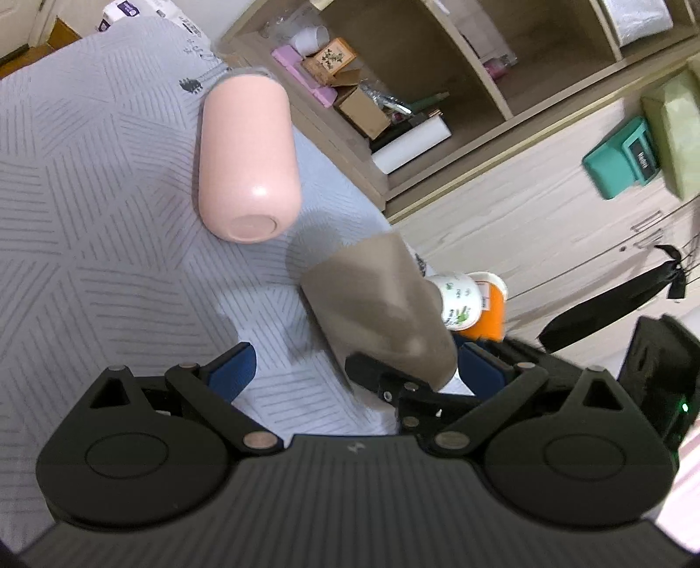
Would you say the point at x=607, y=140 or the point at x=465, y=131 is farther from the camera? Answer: The point at x=465, y=131
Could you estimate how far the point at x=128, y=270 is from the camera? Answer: 13.0 cm
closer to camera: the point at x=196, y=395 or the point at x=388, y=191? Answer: The point at x=196, y=395
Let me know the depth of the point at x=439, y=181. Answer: 63.3 cm
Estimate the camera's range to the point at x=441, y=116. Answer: 69.6 cm
